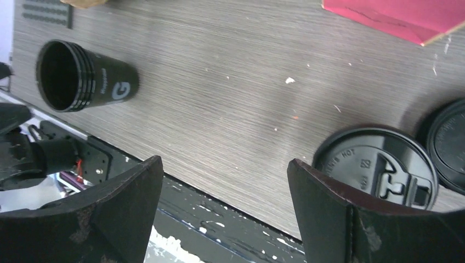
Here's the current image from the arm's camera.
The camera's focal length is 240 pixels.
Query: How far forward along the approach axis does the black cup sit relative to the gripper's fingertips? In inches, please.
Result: Depth-wise, along the approach, the black cup lies in front of the fingers by 6.0 inches.
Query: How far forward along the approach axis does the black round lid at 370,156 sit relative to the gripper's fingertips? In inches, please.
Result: Along the gripper's pointing direction, the black round lid at 370,156 lies ahead of the fingertips by 0.7 inches.
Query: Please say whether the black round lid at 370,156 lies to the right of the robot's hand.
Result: Yes.
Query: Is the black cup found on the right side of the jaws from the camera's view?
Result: No.
